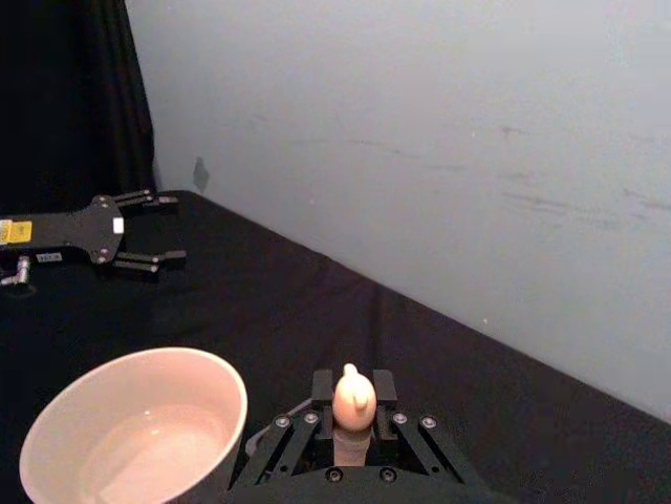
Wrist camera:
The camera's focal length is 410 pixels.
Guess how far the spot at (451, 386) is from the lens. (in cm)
39.3

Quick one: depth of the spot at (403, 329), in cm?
46.3

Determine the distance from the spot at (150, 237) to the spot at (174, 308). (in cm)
23.4

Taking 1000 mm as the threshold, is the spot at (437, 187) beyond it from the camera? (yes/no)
No.

